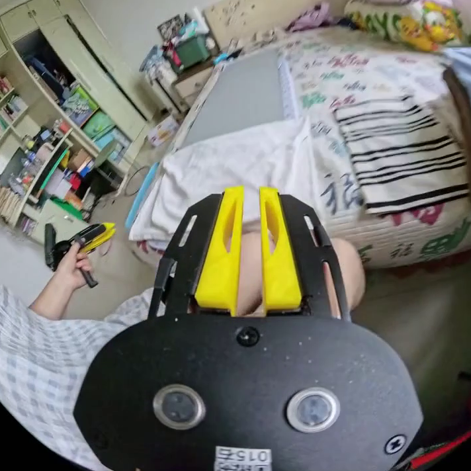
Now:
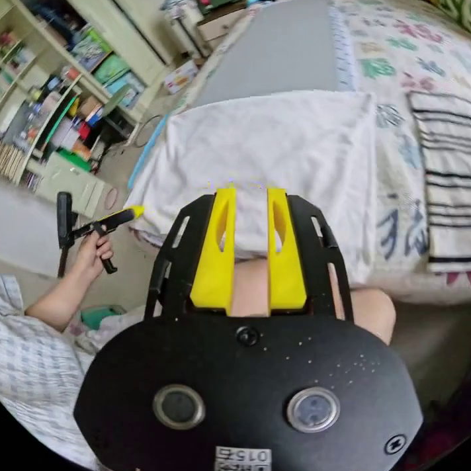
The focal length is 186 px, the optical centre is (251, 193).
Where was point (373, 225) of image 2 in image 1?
[318, 195]
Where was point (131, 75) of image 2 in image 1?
[117, 130]
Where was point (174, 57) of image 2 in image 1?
[154, 114]
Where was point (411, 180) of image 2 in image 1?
[340, 163]
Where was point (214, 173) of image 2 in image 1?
[205, 186]
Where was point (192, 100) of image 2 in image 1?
[180, 144]
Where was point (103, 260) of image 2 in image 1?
moved
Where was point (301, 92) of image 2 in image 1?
[259, 126]
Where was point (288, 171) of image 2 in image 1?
[256, 173]
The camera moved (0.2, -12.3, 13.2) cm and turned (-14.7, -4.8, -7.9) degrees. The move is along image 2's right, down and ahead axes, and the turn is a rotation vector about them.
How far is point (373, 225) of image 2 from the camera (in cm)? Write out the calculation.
In image 1: (318, 195)
Lens distortion: too large to triangulate
Depth ≈ 24.6 cm
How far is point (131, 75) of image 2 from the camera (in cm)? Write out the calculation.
In image 1: (117, 130)
Lens distortion: too large to triangulate
Depth ≈ 169.6 cm
